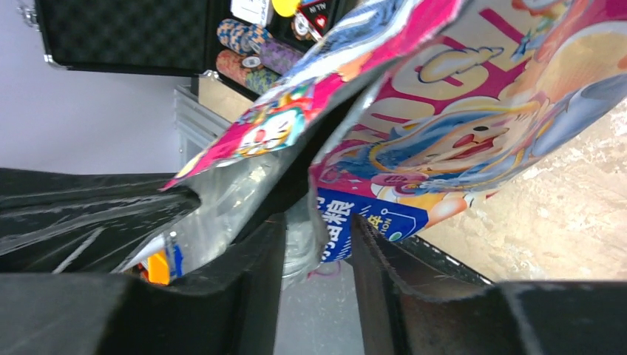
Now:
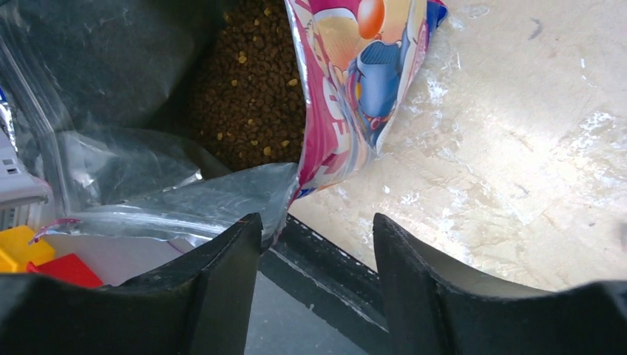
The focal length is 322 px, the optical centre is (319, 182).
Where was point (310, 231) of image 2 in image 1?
[443, 254]
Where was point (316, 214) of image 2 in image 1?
[450, 237]
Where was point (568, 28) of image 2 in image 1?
out of view
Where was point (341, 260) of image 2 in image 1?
[484, 288]
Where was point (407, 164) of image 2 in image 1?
[574, 182]
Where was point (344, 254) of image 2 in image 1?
[487, 281]
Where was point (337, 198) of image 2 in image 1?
[475, 221]
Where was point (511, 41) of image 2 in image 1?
out of view
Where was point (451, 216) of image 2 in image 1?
out of view
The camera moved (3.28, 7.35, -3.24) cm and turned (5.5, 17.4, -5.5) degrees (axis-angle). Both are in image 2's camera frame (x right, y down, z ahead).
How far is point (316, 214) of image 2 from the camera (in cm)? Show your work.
Match in image 1: (450, 237)
Lens distortion: small
With the camera's turn undone = (450, 237) rotated by (-5.5, -17.4, 5.5) degrees = (340, 272)
Parallax in y = 272 - 214 = 58 px
Pixels from centre = 272 - 182 = 90 px
Depth = (focal length · move down - pixels from centre · move ahead) / parallax = (322 · 7.35 - 90 · (-3.24)) / 58 = (2366.7 - (-291.6)) / 58 = 2658.3 / 58 = 45.8 cm
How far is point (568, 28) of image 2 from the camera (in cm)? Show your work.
Match in image 1: out of view, so can't triangulate
Depth ≈ 31.2 cm
